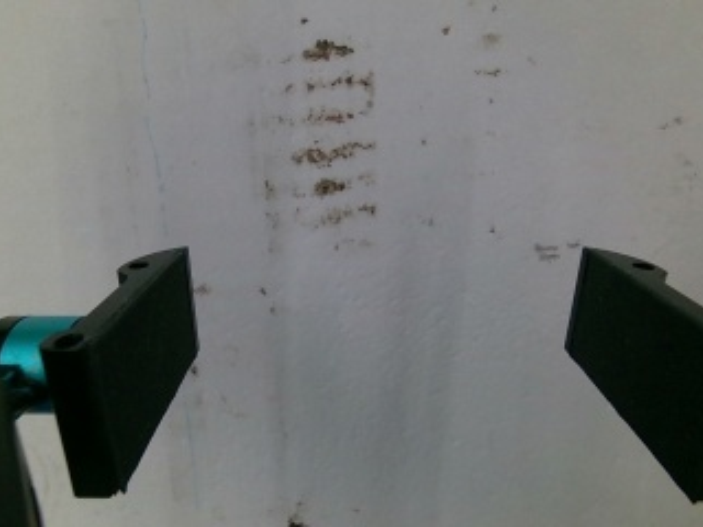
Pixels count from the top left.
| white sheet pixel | (447, 420) |
